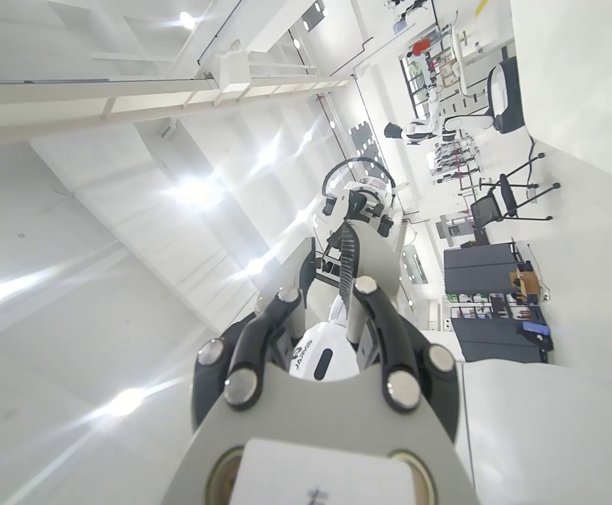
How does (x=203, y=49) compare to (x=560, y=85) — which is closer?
(x=560, y=85)

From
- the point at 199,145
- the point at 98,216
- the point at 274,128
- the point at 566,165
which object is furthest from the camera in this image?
the point at 274,128

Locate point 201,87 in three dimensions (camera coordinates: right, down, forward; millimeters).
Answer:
(-2951, -3555, 5106)

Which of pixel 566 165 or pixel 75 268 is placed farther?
pixel 75 268

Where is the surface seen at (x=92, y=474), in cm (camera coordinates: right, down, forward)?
(-392.9, 404.1, 352.9)

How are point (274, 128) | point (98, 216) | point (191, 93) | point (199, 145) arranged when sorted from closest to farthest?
point (98, 216) → point (191, 93) → point (199, 145) → point (274, 128)

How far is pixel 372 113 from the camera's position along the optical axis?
7.625 m

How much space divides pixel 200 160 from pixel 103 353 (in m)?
4.949

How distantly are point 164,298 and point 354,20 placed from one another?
31.044ft

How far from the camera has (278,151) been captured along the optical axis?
7.365 m

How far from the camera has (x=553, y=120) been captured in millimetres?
366

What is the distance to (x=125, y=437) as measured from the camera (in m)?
3.962

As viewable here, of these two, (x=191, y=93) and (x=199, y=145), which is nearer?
(x=191, y=93)

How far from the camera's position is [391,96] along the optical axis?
7178 mm

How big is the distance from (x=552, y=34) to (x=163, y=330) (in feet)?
21.016

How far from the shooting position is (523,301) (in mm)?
4039

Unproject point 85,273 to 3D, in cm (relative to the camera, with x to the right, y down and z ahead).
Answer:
(-451.0, 70.9, 403.4)

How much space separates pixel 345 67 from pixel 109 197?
7912mm

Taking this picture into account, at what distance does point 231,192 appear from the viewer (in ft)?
21.034

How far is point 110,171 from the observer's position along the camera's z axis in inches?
183.85

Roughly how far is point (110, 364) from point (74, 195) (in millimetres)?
3343

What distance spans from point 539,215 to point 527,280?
156.2 cm

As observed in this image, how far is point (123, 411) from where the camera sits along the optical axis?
13.202 feet
